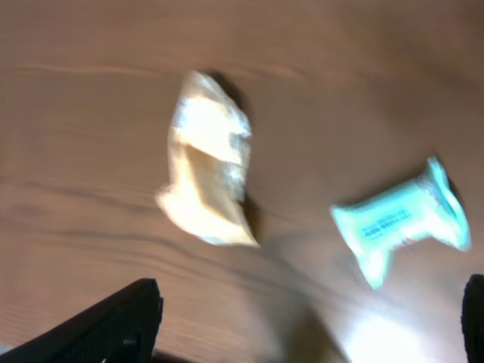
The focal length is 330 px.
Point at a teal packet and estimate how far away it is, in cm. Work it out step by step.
Position in the image: (412, 213)
Edge pixels: (352, 251), (456, 199)
Size in the image = sqrt((456 - 352)**2 + (251 - 199)**2) = 116 px
True size ~ 11.4 cm
Depth = focal length * true size / size in the image = 330 * 11.4 / 116 = 32.4 cm
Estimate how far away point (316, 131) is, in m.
0.395
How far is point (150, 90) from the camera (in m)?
0.470
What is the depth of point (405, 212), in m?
0.318
